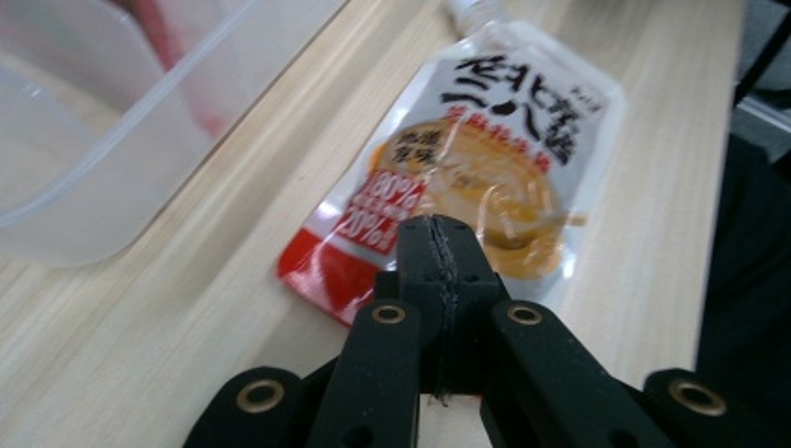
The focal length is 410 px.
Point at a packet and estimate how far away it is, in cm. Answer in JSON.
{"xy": [484, 154], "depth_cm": 14.8}
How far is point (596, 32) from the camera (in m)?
0.211
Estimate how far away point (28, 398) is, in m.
0.117
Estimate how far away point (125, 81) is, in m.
0.132
